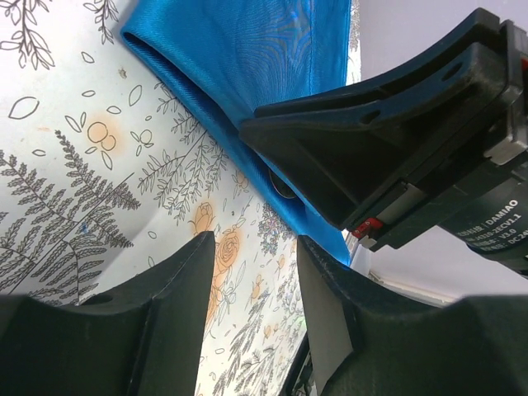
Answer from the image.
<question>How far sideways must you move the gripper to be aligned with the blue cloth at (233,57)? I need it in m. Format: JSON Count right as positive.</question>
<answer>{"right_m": -0.012}</answer>
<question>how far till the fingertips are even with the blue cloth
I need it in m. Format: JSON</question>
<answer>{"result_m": 0.093}</answer>
